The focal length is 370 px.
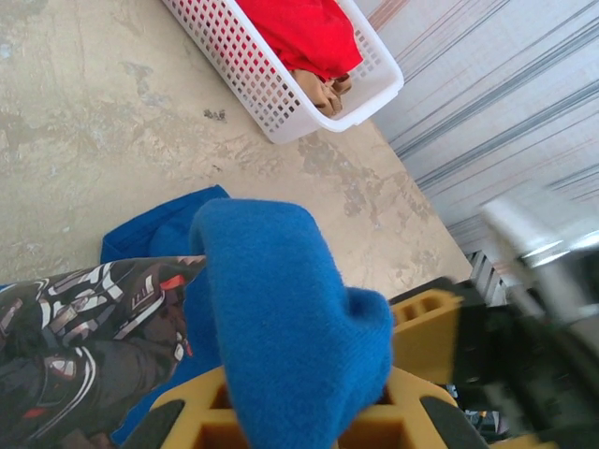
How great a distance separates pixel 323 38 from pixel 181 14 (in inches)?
6.97

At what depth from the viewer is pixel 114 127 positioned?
1.138 feet

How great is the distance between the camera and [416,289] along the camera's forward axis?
8.10 inches

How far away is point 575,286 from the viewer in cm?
11.5

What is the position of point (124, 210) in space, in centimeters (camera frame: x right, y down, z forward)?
(-15.2, -1.0, 32.2)

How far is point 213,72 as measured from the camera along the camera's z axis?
1.498ft

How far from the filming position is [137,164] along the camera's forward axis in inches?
13.65

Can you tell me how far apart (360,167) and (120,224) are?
37.6cm

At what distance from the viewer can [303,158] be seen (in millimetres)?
501

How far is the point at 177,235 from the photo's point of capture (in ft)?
1.09

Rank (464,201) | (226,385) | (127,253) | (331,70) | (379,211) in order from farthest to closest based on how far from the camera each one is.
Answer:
(464,201) > (379,211) > (331,70) > (127,253) > (226,385)

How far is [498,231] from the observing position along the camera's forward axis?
0.14 meters

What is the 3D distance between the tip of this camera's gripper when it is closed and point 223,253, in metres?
0.04

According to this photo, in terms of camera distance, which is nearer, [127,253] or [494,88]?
[127,253]

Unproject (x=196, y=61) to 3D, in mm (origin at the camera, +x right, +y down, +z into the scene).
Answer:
(-123, -198, 446)

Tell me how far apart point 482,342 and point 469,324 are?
17mm

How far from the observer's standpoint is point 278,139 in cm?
45.7

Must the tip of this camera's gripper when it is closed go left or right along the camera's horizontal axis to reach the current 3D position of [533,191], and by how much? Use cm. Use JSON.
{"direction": "right", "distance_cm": 8.9}

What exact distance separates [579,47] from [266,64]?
464 mm

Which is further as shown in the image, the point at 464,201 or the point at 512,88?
the point at 464,201

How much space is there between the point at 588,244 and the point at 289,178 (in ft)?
1.24

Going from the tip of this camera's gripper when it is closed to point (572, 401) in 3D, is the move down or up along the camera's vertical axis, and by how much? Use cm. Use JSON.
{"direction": "down", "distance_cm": 3.2}

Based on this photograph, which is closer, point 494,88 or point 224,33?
point 224,33

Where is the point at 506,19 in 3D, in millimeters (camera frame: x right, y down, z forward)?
(320, -308, 547)

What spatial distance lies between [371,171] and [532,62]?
293mm

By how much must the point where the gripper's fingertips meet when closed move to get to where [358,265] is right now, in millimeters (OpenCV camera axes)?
(83, 23, 391)

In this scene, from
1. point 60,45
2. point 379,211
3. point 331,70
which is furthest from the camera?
point 379,211
